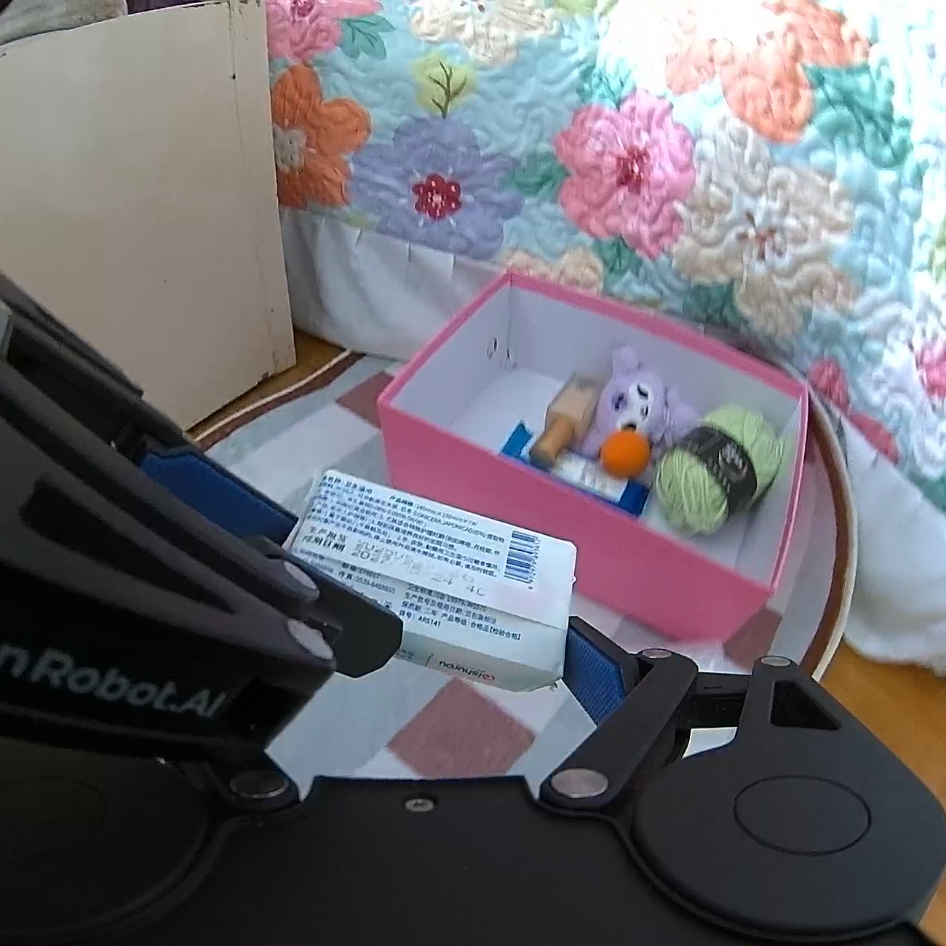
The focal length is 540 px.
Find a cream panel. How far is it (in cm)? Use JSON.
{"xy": [120, 219], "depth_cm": 31.7}
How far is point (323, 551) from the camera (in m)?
0.134
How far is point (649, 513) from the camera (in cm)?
41.2
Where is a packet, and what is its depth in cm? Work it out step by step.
Pixel: (440, 583)
Opposite edges: (289, 540), (567, 625)
Apparent span = sqrt((567 - 289)**2 + (625 - 540)**2) = 291 px
True span ~ 7.4 cm
Depth = focal length * true span / apparent span = 540 * 7.4 / 291 = 13.7 cm
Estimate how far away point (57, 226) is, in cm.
28.0
